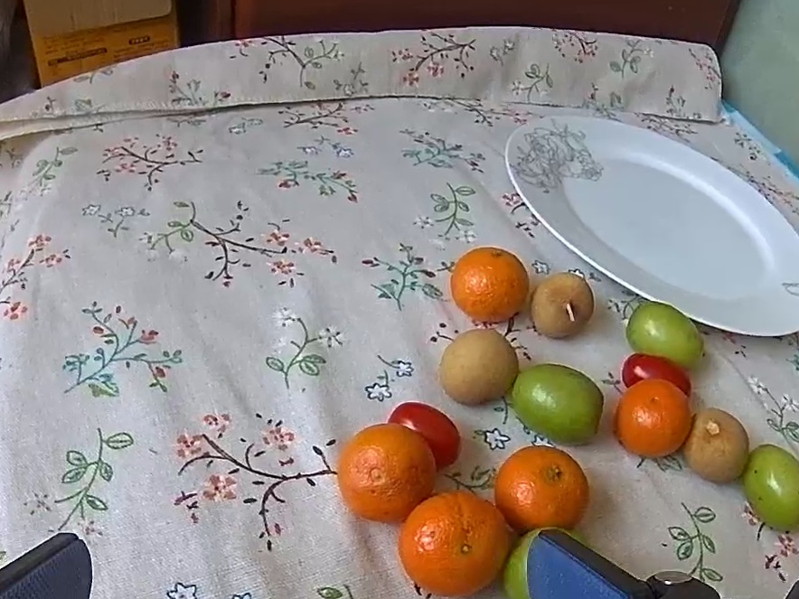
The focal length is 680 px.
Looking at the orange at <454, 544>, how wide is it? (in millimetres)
It's about 33 millimeters across.
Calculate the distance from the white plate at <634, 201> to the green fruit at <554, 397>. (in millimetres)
approx 193 millimeters
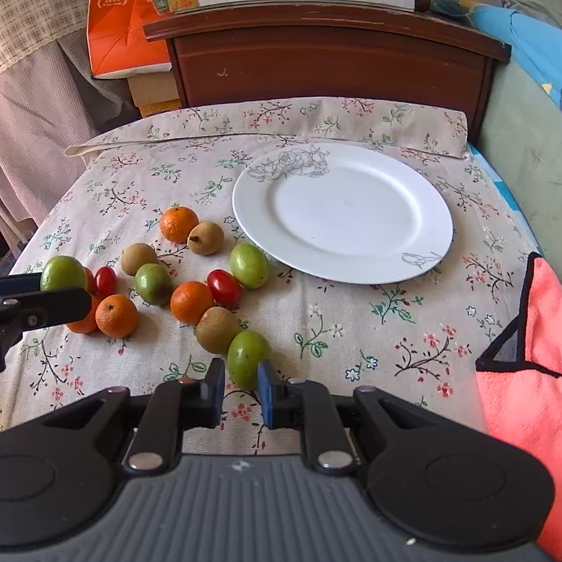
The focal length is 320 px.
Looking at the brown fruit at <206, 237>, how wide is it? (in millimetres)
It's about 30 millimeters across.
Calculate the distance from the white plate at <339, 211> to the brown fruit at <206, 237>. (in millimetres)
approx 121 millimeters
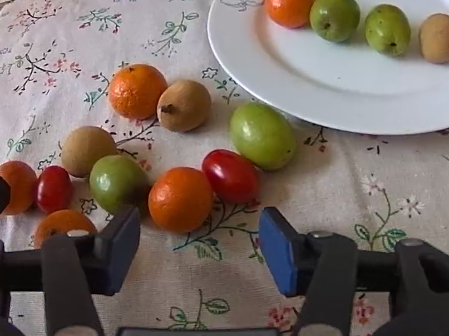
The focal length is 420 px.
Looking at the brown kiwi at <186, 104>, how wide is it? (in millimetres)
It's about 28 millimeters across.
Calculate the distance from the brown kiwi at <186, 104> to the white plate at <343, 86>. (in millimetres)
approx 85 millimeters
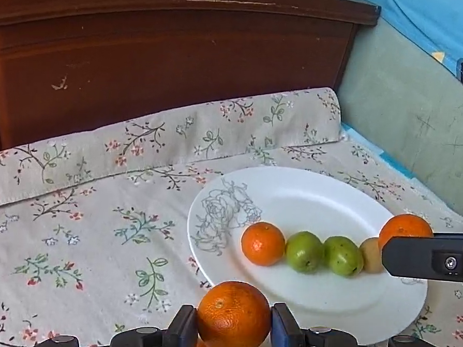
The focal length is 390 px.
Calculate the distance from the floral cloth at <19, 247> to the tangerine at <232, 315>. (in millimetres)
approx 205 millimeters
